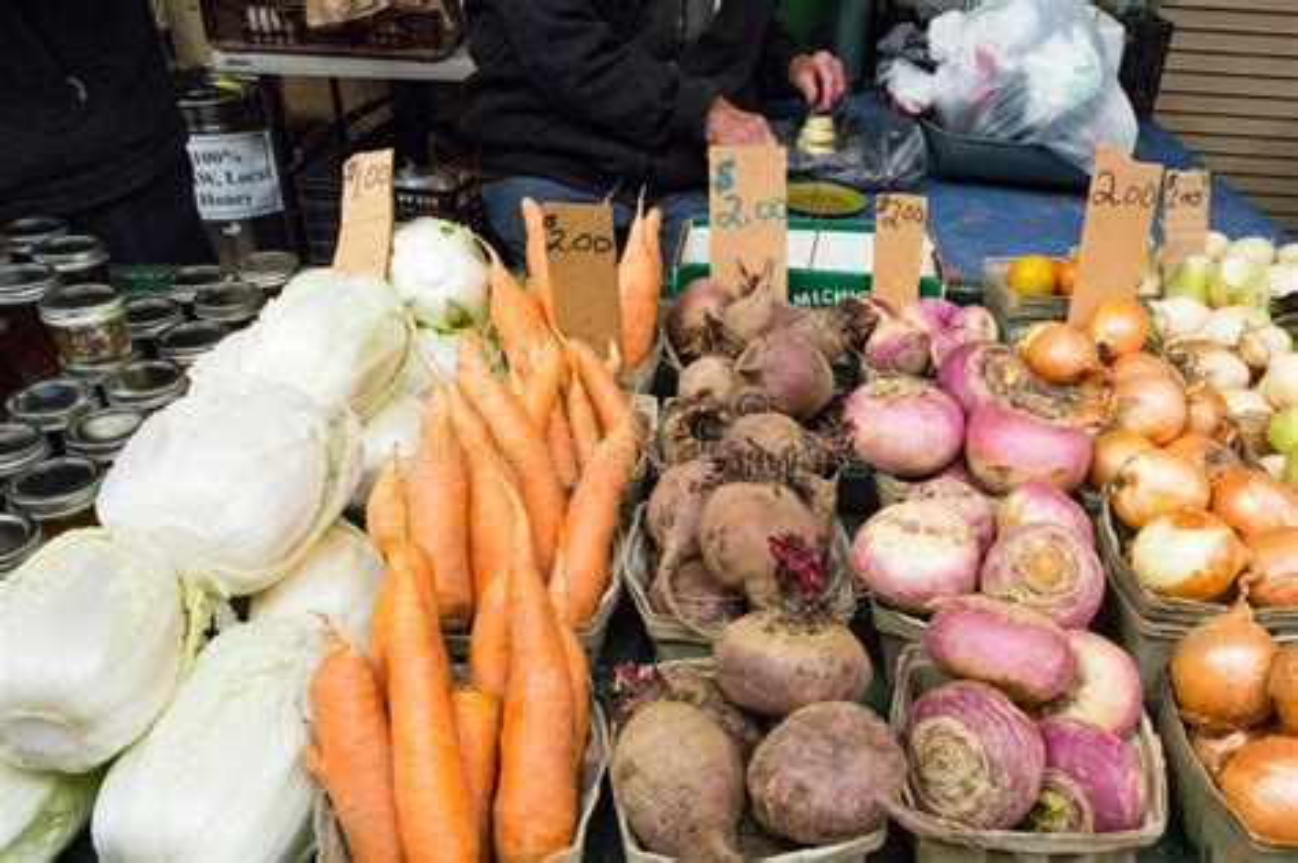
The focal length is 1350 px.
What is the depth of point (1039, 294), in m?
1.216
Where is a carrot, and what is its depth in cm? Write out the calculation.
Pixel: (516, 445)
Edges: (466, 332), (551, 563)
Span in the image = √((551 − 466)² + (563 − 332)²) = 246 px
Actual span ≈ 17.5 cm
Depth = focal length × actual span / span in the image = 1350 × 17.5 / 246 = 96.0 cm
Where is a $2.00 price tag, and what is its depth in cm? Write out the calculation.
Pixel: (748, 215)
Edges: (743, 149), (776, 294)
Span in the image = √((776 − 743)² + (294 − 149)²) = 149 px
Actual span ≈ 12.9 cm
Depth = focal length × actual span / span in the image = 1350 × 12.9 / 149 = 116.9 cm
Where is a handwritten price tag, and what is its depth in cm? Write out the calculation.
Pixel: (1115, 231)
Edges: (1083, 324), (1132, 160)
Span in the image = √((1132 − 1083)² + (324 − 160)²) = 171 px
Actual span ≈ 14.5 cm
Depth = focal length × actual span / span in the image = 1350 × 14.5 / 171 = 114.5 cm
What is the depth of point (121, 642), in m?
0.767
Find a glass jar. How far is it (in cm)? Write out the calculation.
Pixel: (86, 321)
Edges: (45, 297), (130, 349)
Span in the image = √((130 − 45)² + (349 − 297)²) = 100 px
Actual span ≈ 7.6 cm
Depth = focal length × actual span / span in the image = 1350 × 7.6 / 100 = 102.6 cm
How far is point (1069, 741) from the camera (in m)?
0.777
